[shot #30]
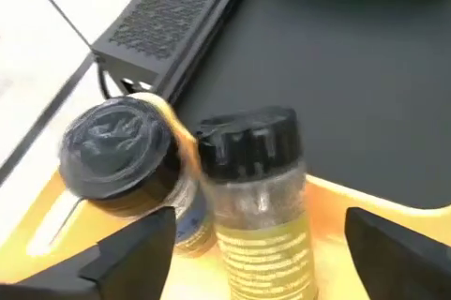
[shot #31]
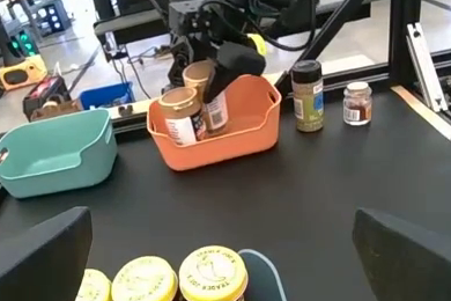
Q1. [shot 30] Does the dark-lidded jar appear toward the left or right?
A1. left

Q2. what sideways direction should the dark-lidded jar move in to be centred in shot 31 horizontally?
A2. left

